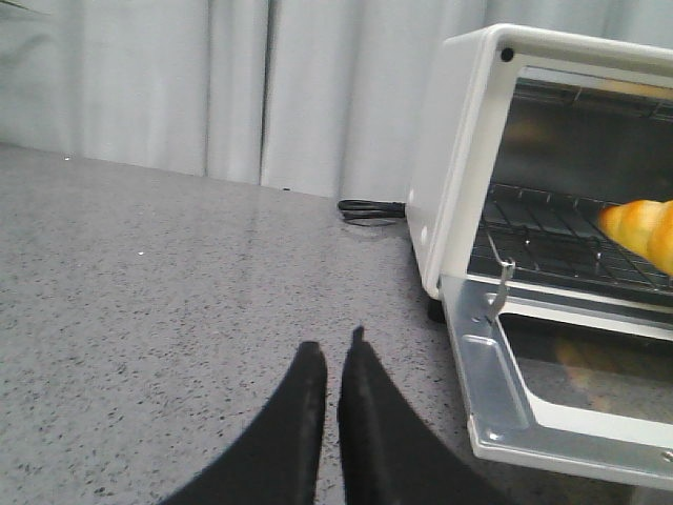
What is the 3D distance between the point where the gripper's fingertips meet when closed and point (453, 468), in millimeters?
50

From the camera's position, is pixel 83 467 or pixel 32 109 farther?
pixel 32 109

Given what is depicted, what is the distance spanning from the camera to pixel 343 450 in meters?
0.103

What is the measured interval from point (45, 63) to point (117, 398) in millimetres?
557

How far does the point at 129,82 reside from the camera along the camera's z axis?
65.3 cm

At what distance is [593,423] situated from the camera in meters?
0.235

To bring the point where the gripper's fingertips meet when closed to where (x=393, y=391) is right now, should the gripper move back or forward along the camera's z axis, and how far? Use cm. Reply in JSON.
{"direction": "back", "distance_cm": 2.7}

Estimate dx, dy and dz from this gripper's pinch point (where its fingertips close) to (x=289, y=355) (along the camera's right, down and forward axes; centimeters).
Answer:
(-2.8, 4.2, 20.0)

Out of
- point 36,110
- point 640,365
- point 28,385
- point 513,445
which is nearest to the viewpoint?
point 513,445

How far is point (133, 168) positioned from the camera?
0.668 metres

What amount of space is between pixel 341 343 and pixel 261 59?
1.365ft

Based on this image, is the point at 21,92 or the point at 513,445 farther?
the point at 21,92

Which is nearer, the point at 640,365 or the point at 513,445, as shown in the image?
the point at 513,445

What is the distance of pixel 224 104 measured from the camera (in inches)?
25.52

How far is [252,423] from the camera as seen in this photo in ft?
0.257

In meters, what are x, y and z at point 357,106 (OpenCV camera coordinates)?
(0.025, -0.159, 0.664)

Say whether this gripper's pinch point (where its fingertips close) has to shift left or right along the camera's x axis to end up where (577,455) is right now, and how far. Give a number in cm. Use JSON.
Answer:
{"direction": "right", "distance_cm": 9.8}

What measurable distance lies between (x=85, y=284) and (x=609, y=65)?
14.33 inches

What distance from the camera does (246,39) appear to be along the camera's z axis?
0.616 m

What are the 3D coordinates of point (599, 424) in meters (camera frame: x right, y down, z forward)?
(0.118, 0.087, 0.235)

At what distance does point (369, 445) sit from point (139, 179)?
1.998 feet

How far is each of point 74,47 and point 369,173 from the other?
0.401 m

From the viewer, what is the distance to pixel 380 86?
654 mm

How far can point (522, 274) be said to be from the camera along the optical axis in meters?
0.355

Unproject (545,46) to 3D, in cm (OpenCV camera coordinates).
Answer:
(12.0, -10.6, 30.2)

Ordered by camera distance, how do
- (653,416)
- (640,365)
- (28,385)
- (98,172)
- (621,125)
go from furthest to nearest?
(98,172), (621,125), (640,365), (653,416), (28,385)

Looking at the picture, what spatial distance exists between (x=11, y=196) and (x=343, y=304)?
0.359 meters
